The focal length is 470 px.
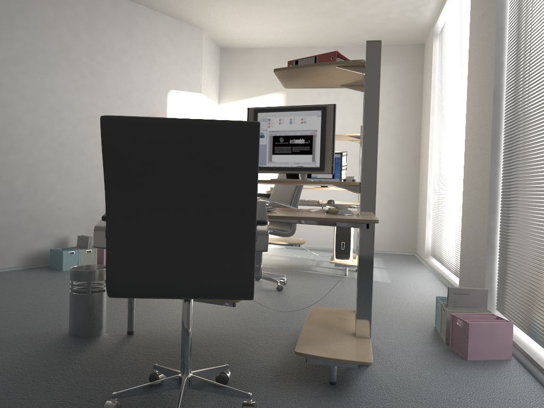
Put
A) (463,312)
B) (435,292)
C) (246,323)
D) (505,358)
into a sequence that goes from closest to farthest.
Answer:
1. (505,358)
2. (463,312)
3. (246,323)
4. (435,292)

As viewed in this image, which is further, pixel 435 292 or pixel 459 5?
pixel 459 5

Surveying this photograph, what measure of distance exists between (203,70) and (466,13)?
3455mm

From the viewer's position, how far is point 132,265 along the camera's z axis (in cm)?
153

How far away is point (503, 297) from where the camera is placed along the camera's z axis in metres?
3.01

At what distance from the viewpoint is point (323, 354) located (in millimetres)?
2027

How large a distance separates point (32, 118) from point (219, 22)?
2662 millimetres

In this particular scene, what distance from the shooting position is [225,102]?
7187mm

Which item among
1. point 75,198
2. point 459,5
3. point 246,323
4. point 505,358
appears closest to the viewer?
point 505,358

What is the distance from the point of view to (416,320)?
3.16m

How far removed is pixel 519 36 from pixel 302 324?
2.36 metres

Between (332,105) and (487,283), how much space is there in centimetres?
169

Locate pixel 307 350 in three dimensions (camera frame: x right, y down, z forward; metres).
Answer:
(0.15, 0.64, 2.06)

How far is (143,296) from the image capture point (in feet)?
5.15

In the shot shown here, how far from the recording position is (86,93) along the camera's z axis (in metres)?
5.07

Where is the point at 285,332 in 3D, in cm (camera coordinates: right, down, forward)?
(8, 76, 279)

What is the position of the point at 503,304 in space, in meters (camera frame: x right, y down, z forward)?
(1.47, 0.64, 3.00)

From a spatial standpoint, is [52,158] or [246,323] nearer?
[246,323]

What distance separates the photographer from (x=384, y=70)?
6.76 metres

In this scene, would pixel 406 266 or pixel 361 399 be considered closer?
pixel 361 399

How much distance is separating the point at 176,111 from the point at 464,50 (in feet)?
11.4

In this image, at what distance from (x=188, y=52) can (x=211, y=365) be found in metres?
4.91

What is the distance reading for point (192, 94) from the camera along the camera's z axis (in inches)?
247
